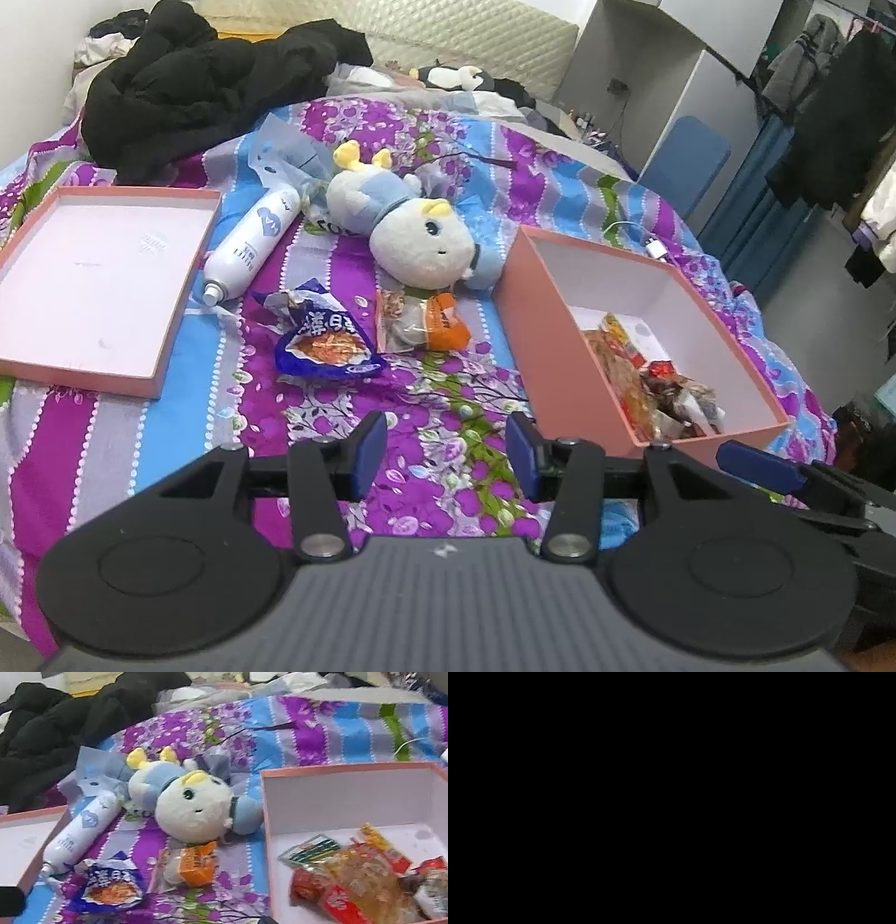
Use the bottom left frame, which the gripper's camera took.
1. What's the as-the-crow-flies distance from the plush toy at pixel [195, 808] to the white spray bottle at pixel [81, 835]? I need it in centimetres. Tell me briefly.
They're about 21.6 cm apart.
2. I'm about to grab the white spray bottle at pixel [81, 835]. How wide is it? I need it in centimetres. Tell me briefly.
Close to 5.9 cm.
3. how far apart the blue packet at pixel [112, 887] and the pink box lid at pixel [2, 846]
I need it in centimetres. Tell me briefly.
Best guess: 36.4 cm.
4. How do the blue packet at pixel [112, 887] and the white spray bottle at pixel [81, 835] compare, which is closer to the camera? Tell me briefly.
Closer: the blue packet
